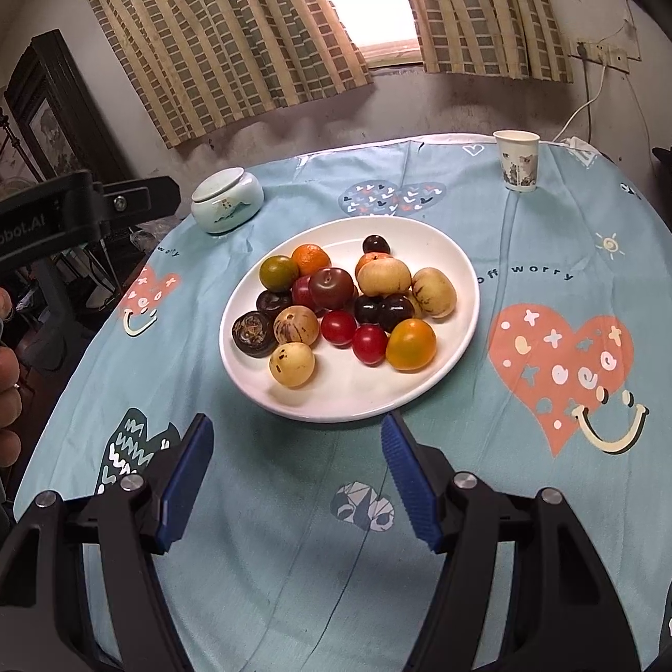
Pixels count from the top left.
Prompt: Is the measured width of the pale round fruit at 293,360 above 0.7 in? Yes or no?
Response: yes

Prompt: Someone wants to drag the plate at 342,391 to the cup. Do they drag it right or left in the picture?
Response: right

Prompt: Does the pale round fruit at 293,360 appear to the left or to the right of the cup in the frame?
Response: left

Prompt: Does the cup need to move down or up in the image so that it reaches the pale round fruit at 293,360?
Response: down

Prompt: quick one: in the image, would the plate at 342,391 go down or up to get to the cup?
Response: up

